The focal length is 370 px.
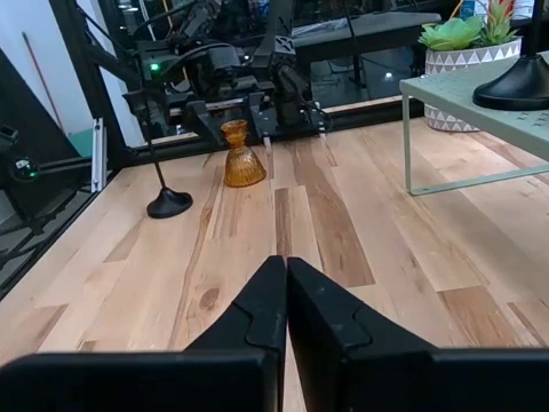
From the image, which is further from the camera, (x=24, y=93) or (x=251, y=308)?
(x=24, y=93)

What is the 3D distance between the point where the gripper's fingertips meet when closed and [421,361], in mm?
72

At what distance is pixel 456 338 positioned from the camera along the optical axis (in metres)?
0.28

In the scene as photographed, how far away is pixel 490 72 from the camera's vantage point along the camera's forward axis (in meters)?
0.39

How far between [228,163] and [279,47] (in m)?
0.23

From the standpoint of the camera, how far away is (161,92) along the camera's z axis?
1.787 feet

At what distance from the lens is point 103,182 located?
701 mm

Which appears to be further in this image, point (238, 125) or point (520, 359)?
point (238, 125)

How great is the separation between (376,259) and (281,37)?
1.522 feet

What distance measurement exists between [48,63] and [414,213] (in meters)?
3.99

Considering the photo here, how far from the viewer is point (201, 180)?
2.100 feet

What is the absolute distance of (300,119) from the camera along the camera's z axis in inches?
29.20

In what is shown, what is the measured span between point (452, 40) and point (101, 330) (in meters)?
0.63

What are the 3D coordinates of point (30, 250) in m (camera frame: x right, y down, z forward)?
(-0.352, 0.063, 0.514)

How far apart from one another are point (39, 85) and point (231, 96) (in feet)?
12.20

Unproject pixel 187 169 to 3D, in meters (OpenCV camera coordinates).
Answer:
(-0.167, -0.069, 0.702)

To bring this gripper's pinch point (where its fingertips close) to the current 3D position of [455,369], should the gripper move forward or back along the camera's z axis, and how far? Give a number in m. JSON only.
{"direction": "back", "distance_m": 0.073}

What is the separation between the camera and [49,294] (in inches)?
16.03

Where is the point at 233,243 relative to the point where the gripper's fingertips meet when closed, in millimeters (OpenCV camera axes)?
(-54, 25, 330)

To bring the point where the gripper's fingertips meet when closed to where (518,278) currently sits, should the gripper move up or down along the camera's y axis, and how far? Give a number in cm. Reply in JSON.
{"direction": "down", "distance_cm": 4.2}

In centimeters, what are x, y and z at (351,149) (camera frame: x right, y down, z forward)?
(13.1, -9.7, 64.5)

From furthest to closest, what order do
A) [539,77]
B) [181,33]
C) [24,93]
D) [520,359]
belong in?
[24,93]
[181,33]
[539,77]
[520,359]

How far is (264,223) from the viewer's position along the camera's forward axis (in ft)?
1.54

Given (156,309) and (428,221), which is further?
(428,221)

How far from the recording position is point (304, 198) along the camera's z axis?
20.17 inches

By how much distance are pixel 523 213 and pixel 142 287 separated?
409mm

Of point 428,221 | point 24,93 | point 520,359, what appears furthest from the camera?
point 24,93
